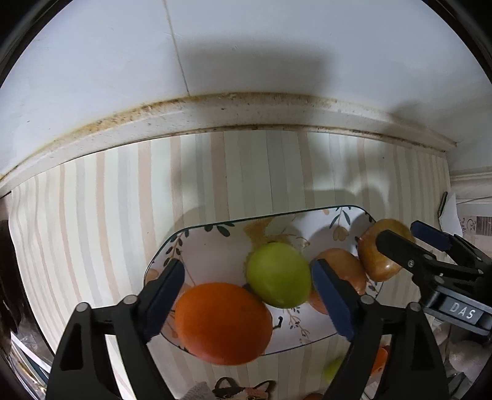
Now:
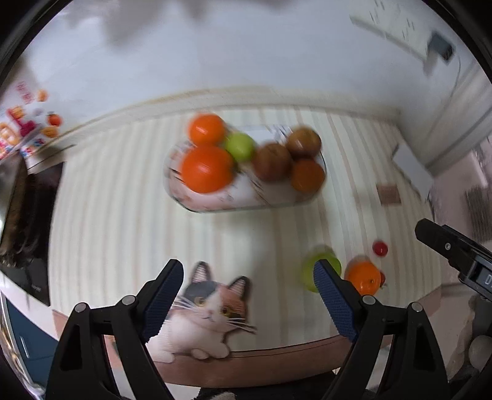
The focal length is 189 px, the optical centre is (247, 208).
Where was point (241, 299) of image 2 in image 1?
[265, 392]
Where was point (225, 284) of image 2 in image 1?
[250, 387]
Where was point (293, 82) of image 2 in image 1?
[377, 99]
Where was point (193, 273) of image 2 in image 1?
[217, 383]
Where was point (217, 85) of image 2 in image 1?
[217, 86]
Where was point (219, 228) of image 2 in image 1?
hidden
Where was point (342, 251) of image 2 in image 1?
hidden
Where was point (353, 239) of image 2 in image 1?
hidden
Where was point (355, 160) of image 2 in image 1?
hidden
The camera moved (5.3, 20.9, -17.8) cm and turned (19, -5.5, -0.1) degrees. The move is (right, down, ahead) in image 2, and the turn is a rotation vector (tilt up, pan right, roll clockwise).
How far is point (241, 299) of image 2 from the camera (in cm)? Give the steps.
Same point in image 1: (265, 392)
Lens distortion: too large to triangulate
Depth ≈ 26.2 cm
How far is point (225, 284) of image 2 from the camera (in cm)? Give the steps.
Same point in image 1: (250, 387)
Lens distortion: too large to triangulate
Depth ≈ 27.0 cm
